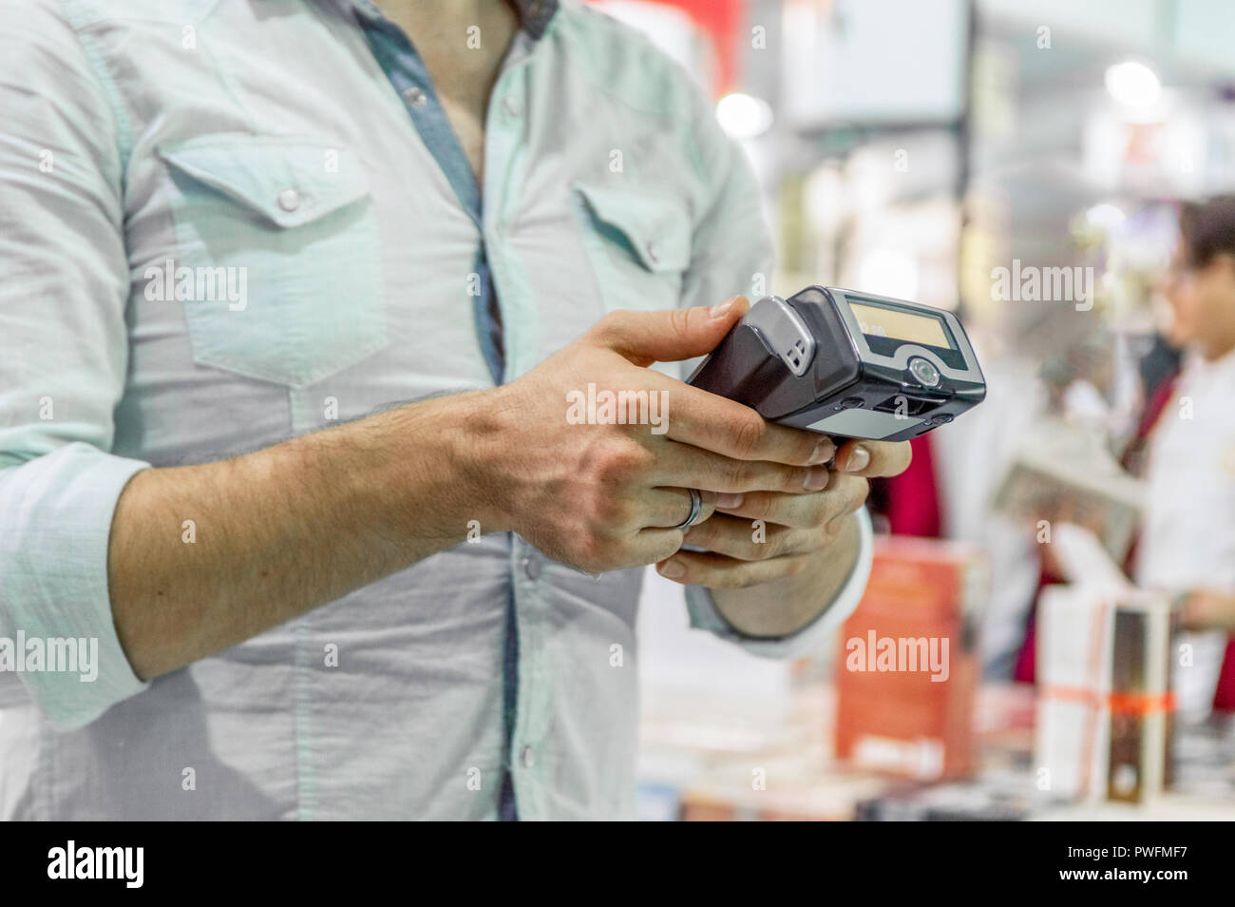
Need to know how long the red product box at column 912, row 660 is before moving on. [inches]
8.8in.
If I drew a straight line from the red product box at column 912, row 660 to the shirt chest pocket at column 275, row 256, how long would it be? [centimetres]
It's about 100.2cm.
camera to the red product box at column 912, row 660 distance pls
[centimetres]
179.6cm, roughly.
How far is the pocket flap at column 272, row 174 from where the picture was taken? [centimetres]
The camera is 96.8cm from the pocket flap at column 272, row 174.
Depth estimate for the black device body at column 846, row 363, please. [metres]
Somewhere near 0.831m.
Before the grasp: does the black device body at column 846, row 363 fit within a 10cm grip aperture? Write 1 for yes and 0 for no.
1
